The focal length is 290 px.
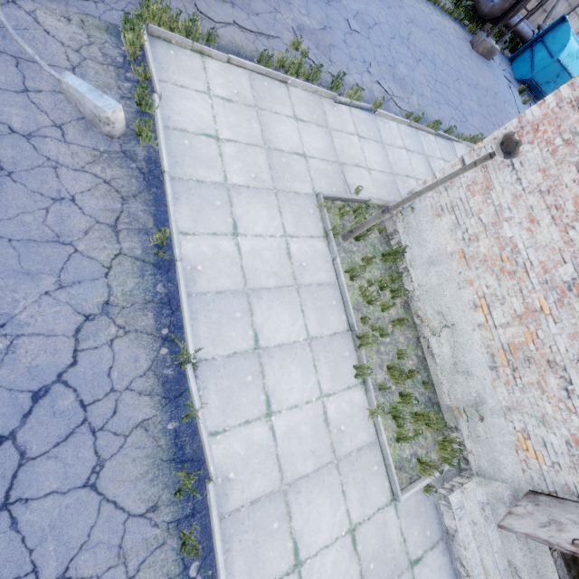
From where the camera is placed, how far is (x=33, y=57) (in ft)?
13.1

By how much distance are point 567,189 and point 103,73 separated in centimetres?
748

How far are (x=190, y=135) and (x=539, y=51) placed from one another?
22.8 meters

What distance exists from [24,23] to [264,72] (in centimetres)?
415

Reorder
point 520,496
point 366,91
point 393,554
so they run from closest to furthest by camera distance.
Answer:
point 393,554
point 520,496
point 366,91

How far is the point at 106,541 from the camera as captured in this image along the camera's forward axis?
315cm

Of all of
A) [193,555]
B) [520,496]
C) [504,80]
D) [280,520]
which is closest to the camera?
[193,555]

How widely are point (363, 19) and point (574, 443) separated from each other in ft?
42.2

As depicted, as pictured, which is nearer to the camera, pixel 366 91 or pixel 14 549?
pixel 14 549

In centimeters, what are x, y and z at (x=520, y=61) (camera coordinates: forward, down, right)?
(1762, -1385, 1407)

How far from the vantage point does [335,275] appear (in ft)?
19.4

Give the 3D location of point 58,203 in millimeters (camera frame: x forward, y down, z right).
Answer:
(3857, -1151, -3080)

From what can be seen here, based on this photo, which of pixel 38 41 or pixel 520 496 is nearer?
pixel 38 41

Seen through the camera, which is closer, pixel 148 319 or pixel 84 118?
pixel 148 319

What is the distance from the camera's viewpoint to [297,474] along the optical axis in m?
4.37

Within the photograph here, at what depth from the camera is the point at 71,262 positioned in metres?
3.74

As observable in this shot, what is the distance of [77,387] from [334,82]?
27.9 ft

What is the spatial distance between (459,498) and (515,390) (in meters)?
2.30

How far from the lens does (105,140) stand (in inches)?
173

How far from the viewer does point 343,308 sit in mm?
5766

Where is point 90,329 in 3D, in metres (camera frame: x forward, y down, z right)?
(3.63, 0.51, -2.49)

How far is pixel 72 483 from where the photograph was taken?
3.15m

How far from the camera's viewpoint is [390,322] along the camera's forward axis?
6305 millimetres
